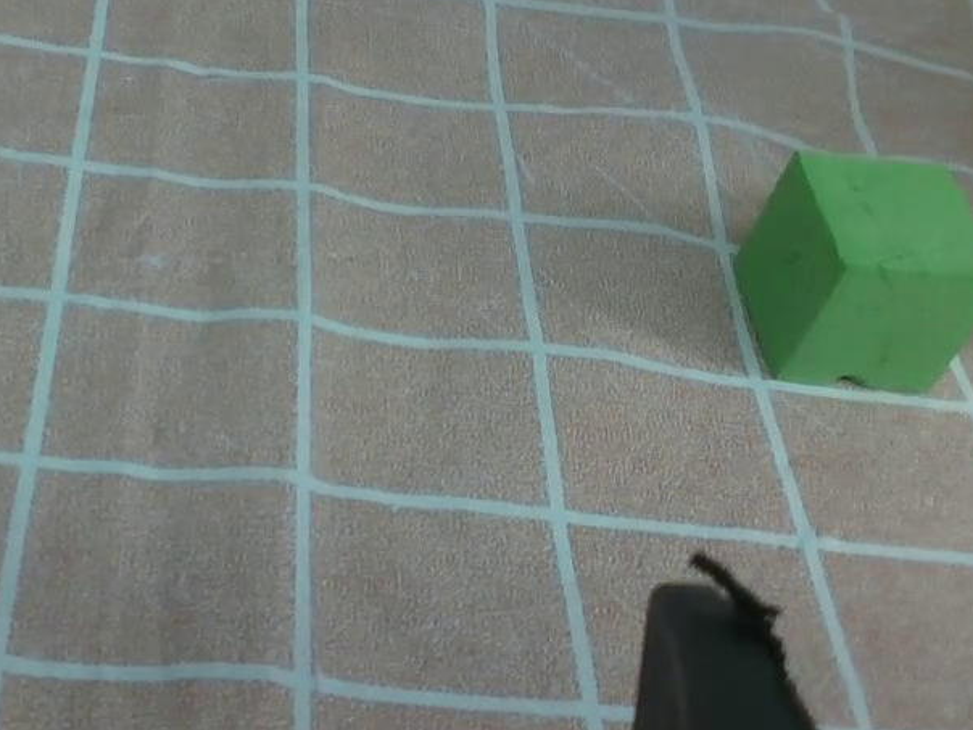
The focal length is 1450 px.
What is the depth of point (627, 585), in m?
0.269
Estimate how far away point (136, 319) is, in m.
0.293
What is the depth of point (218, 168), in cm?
33.0
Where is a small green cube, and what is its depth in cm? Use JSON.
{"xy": [865, 265], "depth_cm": 28.3}
